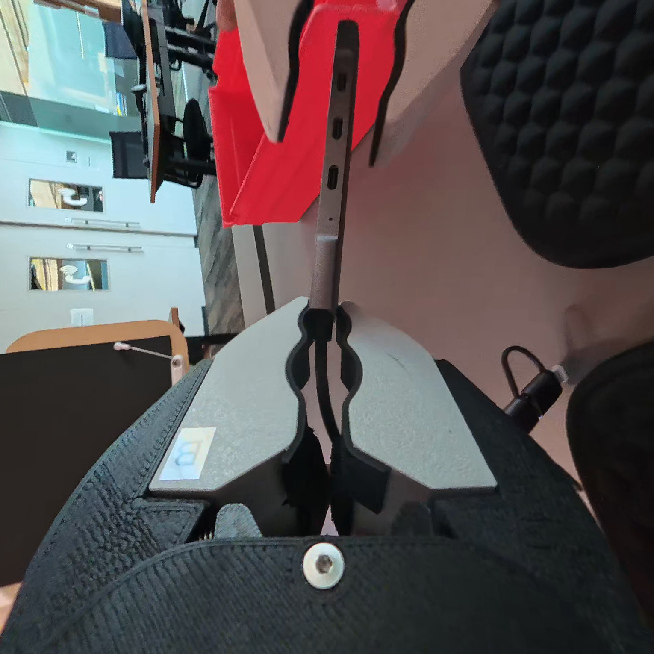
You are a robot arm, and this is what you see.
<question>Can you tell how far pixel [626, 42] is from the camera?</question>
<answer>14.9 centimeters</answer>
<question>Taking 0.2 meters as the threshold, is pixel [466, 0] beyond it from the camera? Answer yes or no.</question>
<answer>No</answer>
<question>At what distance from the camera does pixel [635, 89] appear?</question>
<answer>14.7 centimeters</answer>
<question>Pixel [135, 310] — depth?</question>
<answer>451.0 centimeters</answer>
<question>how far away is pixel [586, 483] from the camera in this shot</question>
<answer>17.1 centimeters</answer>
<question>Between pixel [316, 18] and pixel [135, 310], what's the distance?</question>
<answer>497.1 centimeters</answer>
